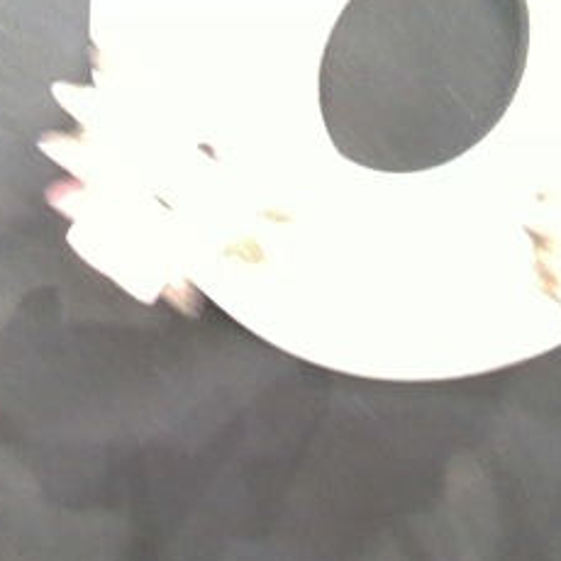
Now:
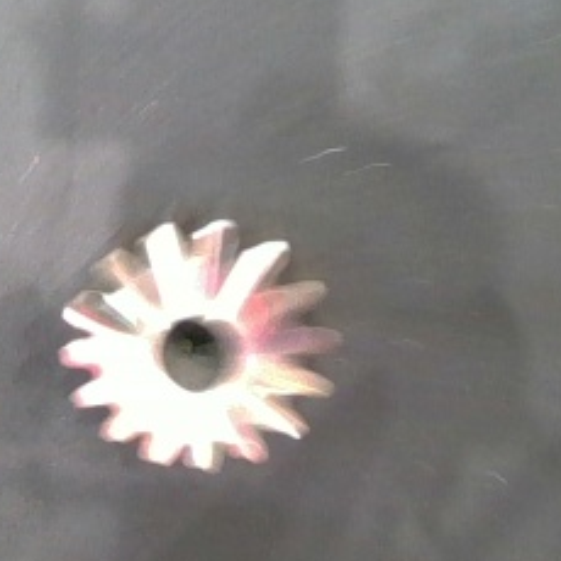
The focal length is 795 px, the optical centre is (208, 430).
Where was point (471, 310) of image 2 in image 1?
out of view
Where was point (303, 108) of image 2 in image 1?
out of view
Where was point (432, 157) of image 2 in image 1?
out of view
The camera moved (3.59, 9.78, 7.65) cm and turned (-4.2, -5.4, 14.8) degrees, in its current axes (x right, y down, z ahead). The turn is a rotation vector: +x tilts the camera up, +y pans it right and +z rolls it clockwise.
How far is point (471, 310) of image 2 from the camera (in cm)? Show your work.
In image 1: out of view, so can't triangulate
Depth by eye ≈ 17.4 cm
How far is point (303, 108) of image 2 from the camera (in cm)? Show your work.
In image 1: out of view, so can't triangulate
Depth by eye ≈ 15.7 cm
